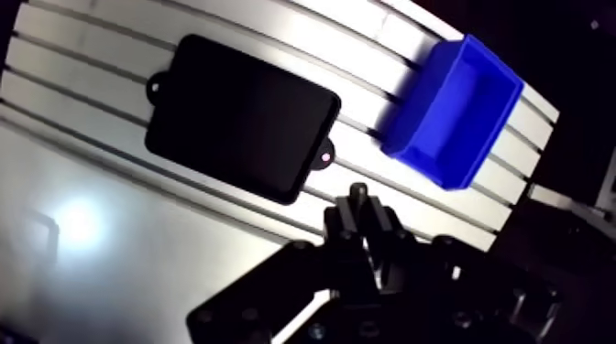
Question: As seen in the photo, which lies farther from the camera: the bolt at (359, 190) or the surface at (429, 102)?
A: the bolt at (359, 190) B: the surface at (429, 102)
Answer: B

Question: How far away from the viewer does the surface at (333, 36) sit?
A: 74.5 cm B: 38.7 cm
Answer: B

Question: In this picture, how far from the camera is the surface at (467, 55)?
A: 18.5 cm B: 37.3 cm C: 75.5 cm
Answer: B

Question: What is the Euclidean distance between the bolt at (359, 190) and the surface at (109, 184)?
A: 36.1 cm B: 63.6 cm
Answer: A

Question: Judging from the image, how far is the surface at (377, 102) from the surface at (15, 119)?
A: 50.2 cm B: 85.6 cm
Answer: A

